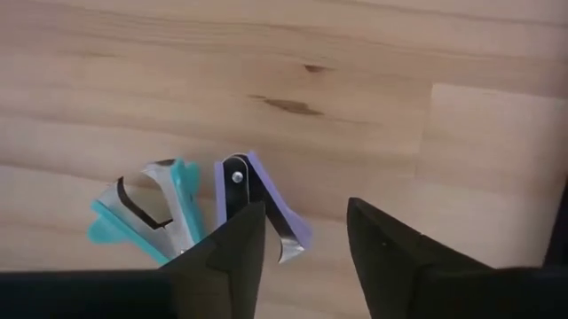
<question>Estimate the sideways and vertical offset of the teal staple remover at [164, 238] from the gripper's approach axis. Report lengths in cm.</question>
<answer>left 6.5 cm; down 2.4 cm</answer>
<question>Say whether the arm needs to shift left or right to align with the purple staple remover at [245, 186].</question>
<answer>left</answer>
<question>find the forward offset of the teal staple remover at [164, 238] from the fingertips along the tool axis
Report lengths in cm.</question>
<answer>1.6 cm</answer>
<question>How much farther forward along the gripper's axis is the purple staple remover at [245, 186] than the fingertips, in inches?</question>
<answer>0.9 in</answer>
